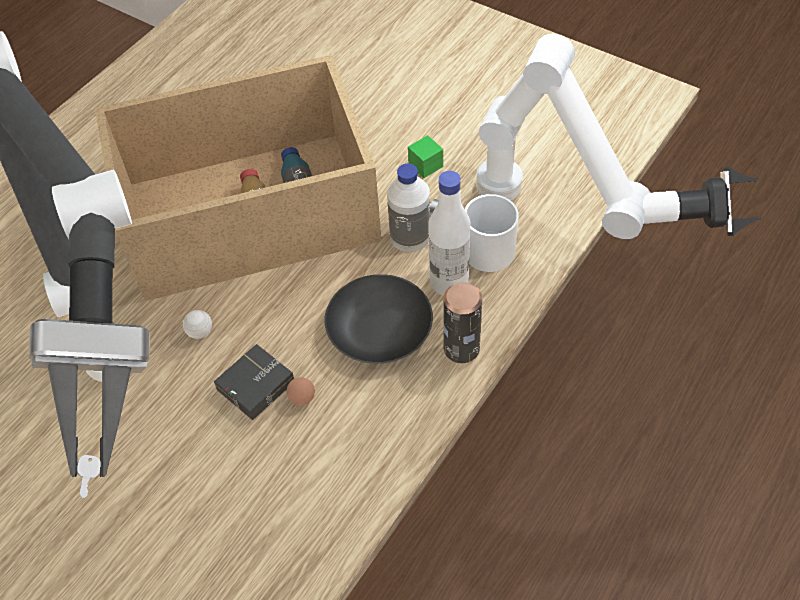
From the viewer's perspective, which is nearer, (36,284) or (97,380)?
(97,380)

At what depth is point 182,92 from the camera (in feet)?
5.145

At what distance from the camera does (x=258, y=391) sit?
1.412m

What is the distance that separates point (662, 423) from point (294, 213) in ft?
3.926

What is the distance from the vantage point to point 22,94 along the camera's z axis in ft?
3.646

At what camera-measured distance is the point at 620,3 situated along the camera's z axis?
10.464 feet

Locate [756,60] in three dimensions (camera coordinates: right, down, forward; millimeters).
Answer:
(1072, -720, 3012)

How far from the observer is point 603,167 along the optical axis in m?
1.411

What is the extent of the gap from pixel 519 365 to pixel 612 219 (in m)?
1.031

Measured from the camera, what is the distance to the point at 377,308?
1.516 metres

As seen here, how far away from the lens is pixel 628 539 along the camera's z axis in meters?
2.152

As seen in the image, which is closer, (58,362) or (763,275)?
(58,362)

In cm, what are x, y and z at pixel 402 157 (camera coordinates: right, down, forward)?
(0.4, -24.2, 170.3)

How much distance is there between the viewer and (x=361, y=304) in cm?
151.9

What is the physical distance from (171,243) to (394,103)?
20.75 inches

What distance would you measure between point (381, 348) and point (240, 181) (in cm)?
41.6

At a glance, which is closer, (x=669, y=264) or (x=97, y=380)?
(x=97, y=380)
